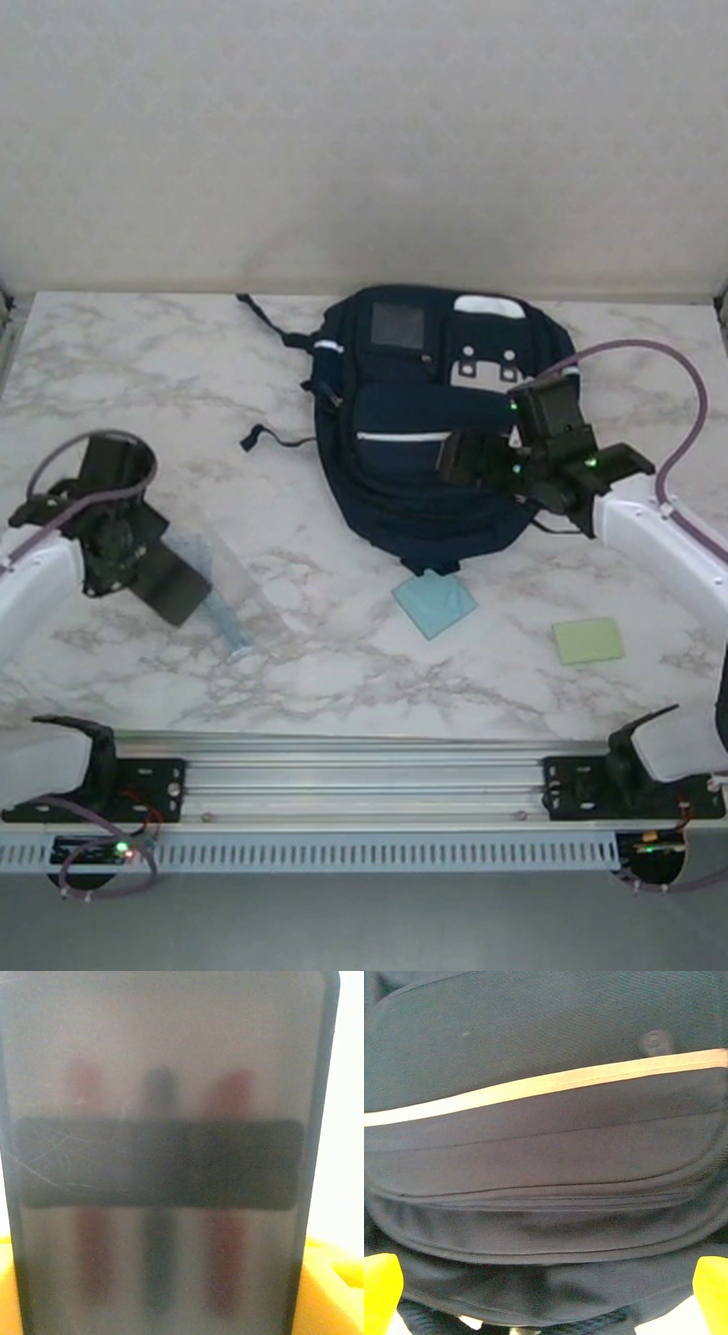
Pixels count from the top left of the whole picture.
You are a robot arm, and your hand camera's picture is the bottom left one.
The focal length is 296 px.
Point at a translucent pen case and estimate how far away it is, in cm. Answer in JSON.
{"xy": [157, 1160], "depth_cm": 5.7}
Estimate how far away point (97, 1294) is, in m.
0.064
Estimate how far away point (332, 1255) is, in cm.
7.0
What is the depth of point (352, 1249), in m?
0.202
